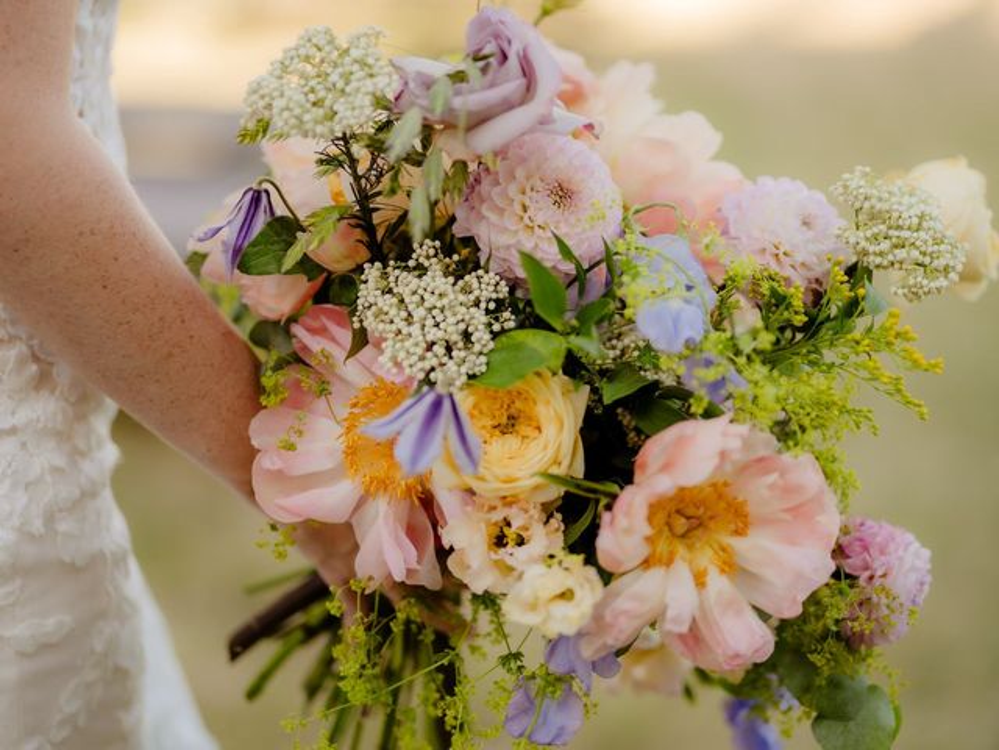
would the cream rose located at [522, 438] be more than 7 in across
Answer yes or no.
No.
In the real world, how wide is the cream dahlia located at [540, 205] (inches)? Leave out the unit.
2.8
